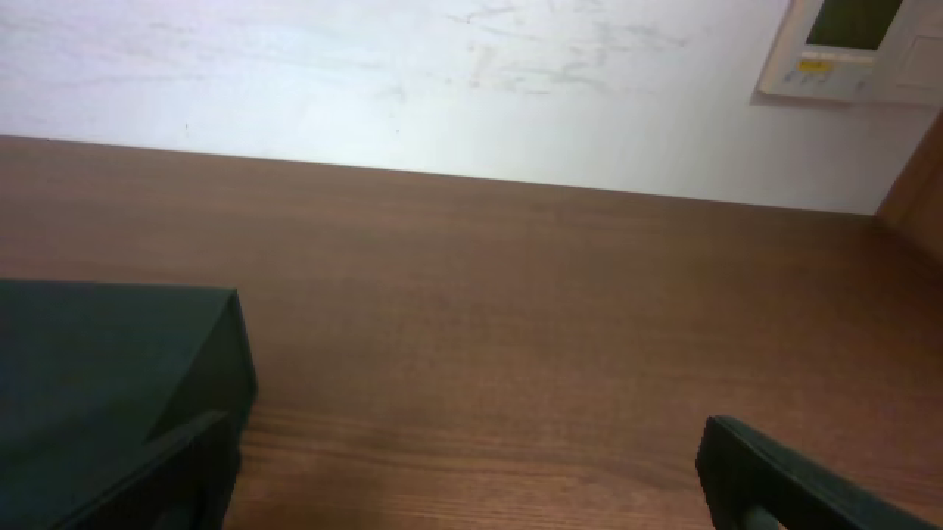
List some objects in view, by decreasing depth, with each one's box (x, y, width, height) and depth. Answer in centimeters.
white wall-mounted control panel: [759, 0, 184, 106], 50.1 cm
dark green box: [0, 280, 258, 247], 20.1 cm

